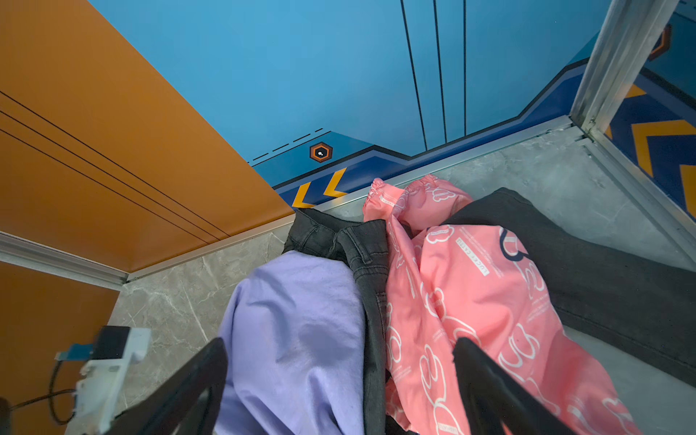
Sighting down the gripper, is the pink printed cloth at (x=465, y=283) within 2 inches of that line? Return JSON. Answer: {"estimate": false}
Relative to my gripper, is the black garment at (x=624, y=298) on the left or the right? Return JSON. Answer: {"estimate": "right"}
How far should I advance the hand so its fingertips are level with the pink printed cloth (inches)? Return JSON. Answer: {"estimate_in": 4.1}
